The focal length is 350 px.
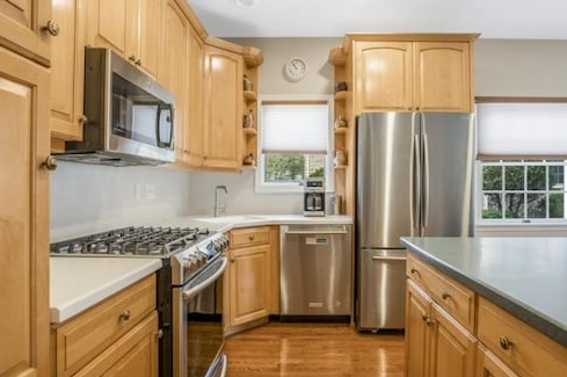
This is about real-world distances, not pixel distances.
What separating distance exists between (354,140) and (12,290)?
2655mm

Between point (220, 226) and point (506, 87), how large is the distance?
319 centimetres

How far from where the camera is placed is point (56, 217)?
1.70 meters

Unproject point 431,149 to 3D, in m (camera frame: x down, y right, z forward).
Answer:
(-0.32, 1.22, 2.81)

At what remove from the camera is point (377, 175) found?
9.31 ft

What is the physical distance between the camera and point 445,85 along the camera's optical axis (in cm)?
301

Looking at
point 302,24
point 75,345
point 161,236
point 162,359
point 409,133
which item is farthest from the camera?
point 302,24

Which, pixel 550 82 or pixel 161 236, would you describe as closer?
pixel 161 236

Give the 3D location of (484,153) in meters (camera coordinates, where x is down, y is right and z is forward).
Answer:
(-0.36, 2.06, 3.50)

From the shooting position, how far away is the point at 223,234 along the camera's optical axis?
7.65 ft

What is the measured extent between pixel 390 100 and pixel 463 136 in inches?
26.7

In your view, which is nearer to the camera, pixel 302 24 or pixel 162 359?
pixel 162 359

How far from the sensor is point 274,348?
101 inches

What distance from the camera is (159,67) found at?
2196 millimetres

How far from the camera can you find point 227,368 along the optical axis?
2.29m

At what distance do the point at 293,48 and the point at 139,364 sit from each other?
3.19m

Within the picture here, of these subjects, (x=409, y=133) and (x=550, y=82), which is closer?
(x=409, y=133)

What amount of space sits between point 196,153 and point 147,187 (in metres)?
0.45

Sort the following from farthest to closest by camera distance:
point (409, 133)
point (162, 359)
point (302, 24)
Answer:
1. point (302, 24)
2. point (409, 133)
3. point (162, 359)

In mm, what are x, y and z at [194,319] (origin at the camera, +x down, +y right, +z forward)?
(606, -410, 1633)

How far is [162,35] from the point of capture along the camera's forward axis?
2.23 meters

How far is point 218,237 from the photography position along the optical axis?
2102 mm

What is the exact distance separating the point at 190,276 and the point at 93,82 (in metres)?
0.90
